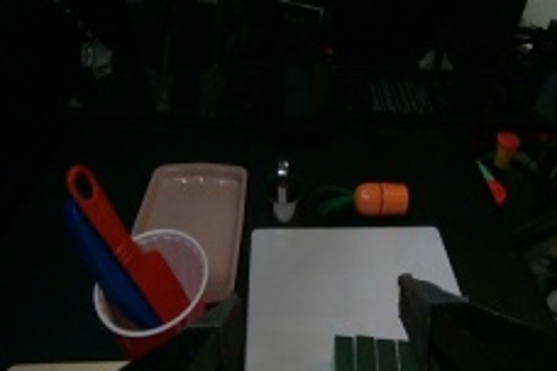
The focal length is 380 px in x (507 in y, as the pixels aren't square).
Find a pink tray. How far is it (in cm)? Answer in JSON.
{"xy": [206, 201], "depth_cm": 56.1}
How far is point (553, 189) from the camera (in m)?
0.911
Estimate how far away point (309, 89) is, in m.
0.639
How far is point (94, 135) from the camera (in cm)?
63.7
